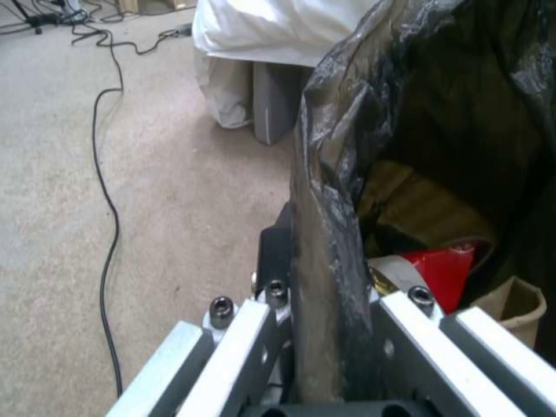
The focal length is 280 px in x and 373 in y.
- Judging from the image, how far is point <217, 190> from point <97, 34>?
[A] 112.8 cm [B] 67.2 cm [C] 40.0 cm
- A
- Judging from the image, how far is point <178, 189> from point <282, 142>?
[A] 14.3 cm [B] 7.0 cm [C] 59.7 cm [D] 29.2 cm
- D
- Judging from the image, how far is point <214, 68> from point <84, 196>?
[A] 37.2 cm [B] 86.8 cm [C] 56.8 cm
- A
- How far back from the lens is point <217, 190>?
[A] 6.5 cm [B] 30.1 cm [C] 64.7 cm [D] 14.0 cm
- C
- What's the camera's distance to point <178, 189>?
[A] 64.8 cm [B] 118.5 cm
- A
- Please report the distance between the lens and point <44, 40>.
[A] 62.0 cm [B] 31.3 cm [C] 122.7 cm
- C
